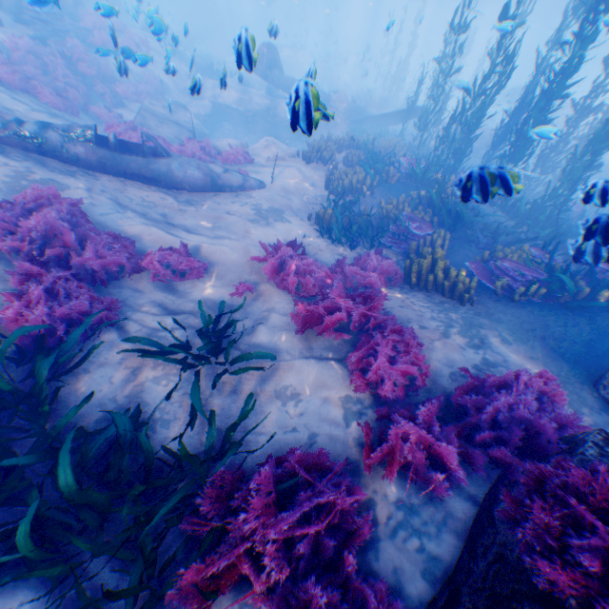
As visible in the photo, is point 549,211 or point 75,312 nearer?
point 75,312

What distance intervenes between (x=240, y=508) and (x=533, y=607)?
88.3 inches

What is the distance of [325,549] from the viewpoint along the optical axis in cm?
272

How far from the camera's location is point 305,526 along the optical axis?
9.03 feet

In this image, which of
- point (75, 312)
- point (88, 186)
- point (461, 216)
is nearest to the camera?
point (75, 312)

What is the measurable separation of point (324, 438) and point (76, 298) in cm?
417

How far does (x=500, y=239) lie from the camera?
8.39 meters

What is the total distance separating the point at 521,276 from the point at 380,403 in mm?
4626

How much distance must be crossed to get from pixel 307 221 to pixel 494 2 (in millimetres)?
51214

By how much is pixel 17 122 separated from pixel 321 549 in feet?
33.6

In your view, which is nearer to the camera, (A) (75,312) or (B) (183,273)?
(A) (75,312)

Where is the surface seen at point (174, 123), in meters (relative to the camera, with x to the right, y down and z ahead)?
(-5.24, -7.31, 12.28)

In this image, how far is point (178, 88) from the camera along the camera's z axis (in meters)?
20.1

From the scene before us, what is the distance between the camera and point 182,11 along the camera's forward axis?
3700 cm

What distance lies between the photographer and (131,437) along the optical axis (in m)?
3.42

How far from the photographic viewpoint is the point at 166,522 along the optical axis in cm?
262

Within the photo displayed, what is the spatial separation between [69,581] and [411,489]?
10.9 feet

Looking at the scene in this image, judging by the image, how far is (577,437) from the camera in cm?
295

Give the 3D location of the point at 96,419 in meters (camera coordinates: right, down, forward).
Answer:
(-2.55, 1.41, 3.74)

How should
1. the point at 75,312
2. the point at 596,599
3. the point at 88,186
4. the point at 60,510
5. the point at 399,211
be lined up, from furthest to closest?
the point at 399,211
the point at 88,186
the point at 75,312
the point at 60,510
the point at 596,599

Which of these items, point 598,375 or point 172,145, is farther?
point 172,145

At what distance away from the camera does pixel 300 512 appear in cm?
281

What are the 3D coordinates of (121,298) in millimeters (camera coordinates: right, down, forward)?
(-3177, -107, 5281)
